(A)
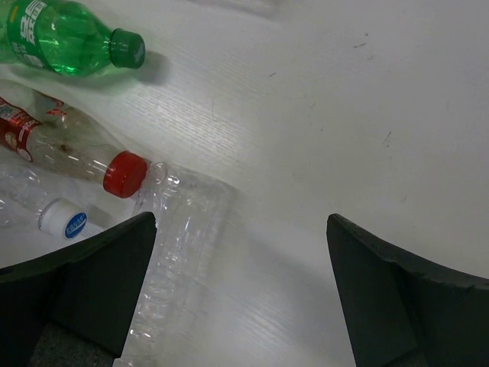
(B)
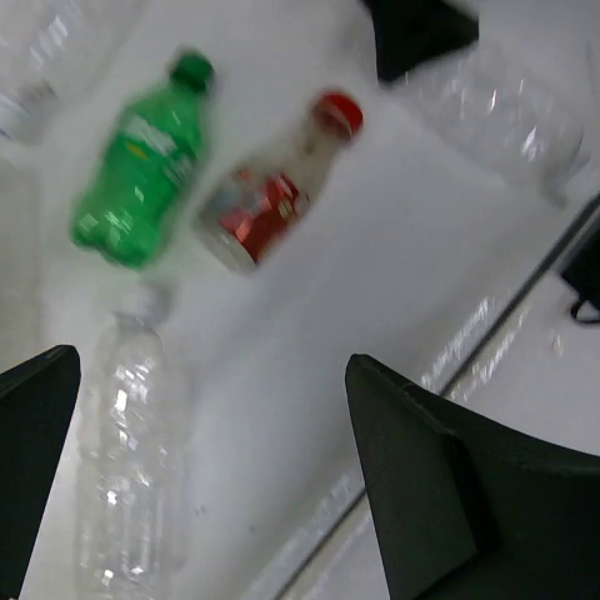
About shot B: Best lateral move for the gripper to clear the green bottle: right.
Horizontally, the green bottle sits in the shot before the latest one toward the left.
